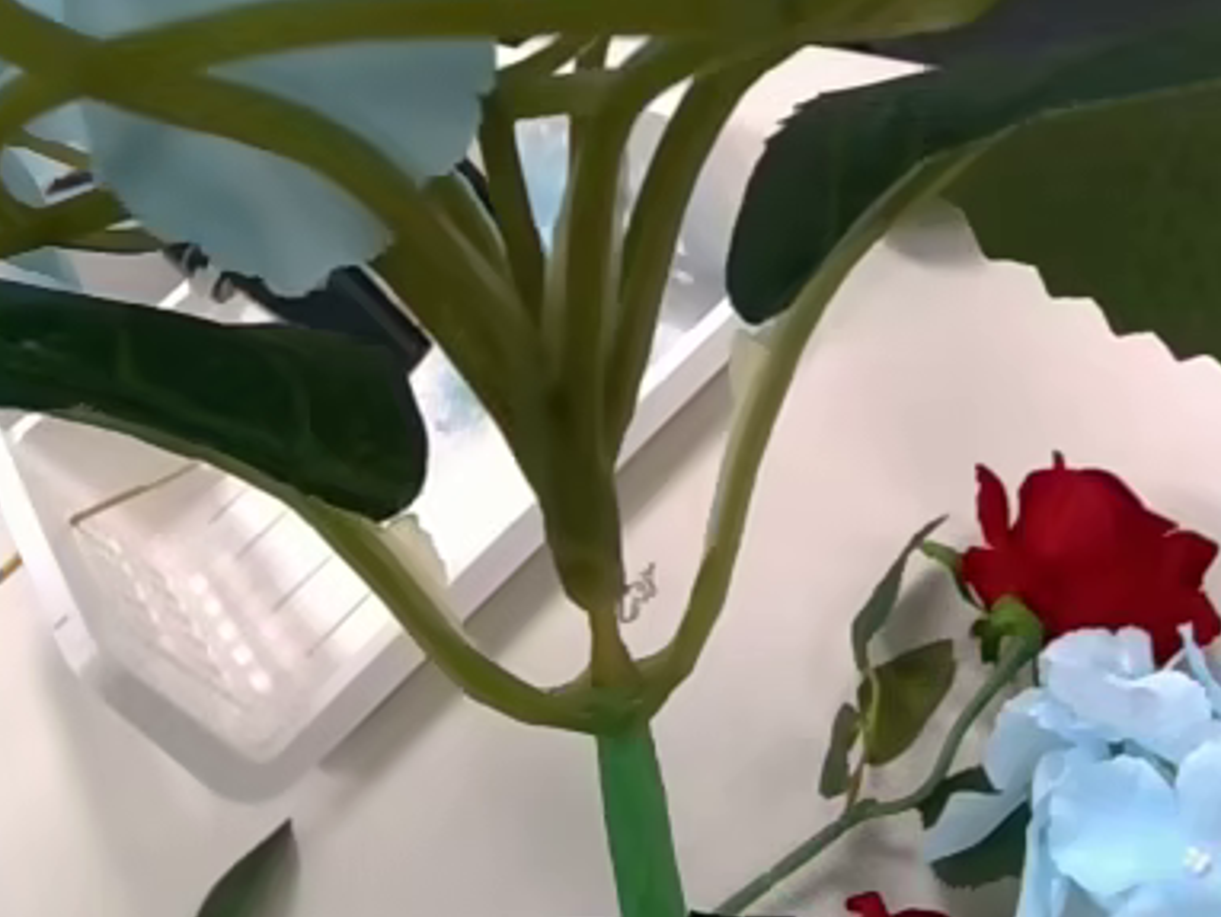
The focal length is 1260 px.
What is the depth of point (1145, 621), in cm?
39.3
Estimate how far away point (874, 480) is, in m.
0.54
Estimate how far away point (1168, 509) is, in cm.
47.2
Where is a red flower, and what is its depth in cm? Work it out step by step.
Pixel: (1069, 554)
Edge pixels: (982, 529), (1204, 578)
Size in pixels = √((1204 − 982)² + (578 − 529)²) = 227 px
Actual size ≈ 7.1 cm
Distance from the camera = focal length × actual size / size in pixels = 1260 × 7.1 / 227 = 39.4 cm
